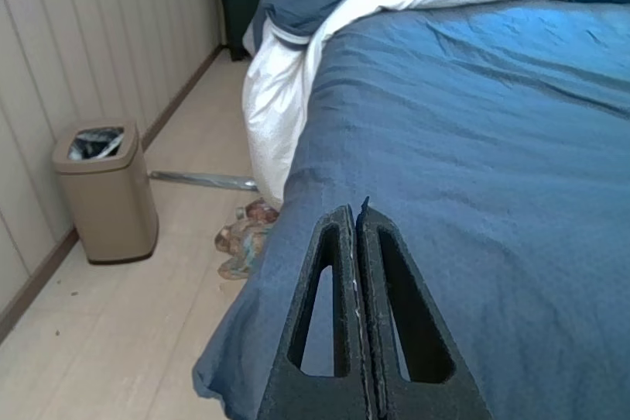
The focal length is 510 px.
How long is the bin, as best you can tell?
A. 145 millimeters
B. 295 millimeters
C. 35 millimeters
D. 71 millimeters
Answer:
B.
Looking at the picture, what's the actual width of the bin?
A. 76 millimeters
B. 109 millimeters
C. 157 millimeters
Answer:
C.
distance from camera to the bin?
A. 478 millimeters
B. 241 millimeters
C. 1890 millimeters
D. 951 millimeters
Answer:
D.
